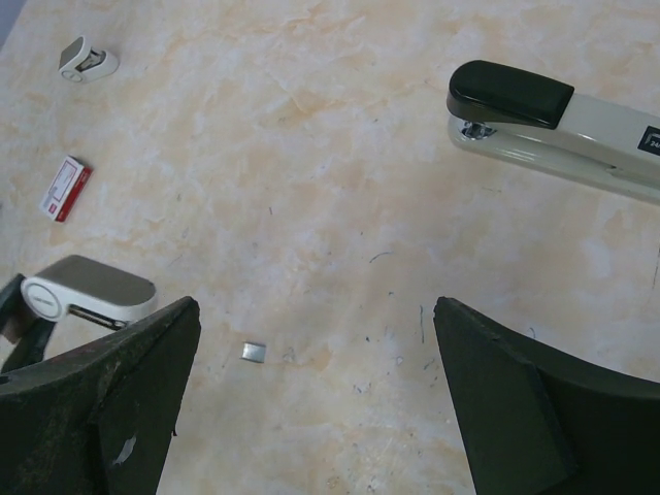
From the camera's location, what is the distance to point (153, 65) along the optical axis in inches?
17.45

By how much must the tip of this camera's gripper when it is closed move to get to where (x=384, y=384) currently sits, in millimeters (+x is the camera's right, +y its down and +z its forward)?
(40, 68, 119)

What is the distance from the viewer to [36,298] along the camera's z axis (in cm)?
19.8

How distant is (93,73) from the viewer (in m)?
0.471

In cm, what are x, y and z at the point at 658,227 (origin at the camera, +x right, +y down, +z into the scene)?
(18.5, -1.3, 22.5)

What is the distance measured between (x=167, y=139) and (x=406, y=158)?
0.821 feet

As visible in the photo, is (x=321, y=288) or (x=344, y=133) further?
(x=344, y=133)

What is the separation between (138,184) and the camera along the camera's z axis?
410 millimetres

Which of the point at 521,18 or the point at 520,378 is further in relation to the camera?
the point at 521,18

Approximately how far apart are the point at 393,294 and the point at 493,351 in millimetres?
178

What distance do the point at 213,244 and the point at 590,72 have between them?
0.305 m

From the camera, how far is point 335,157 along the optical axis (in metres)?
0.321

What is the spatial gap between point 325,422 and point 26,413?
0.785 ft

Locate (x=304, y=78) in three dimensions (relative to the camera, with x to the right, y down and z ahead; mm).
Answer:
(-22, -150, 352)

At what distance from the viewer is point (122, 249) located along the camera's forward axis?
0.398 meters

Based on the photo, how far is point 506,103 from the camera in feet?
0.722

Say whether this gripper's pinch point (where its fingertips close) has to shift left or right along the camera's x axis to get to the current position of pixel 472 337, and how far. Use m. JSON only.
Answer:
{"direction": "right", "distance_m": 0.044}

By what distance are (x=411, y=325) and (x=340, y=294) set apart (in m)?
0.056

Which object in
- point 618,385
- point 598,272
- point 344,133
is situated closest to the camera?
point 618,385

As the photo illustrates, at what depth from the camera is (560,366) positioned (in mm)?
84

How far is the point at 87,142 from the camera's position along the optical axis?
461mm

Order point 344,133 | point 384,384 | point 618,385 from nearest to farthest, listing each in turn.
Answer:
point 618,385
point 384,384
point 344,133

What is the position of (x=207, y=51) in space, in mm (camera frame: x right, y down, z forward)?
(-125, -205, 412)

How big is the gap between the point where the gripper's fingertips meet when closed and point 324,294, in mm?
151

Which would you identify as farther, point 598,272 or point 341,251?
point 341,251

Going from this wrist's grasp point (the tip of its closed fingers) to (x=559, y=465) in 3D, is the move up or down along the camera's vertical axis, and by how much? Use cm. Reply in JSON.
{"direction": "down", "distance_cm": 1.9}

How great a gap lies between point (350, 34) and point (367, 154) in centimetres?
11.5
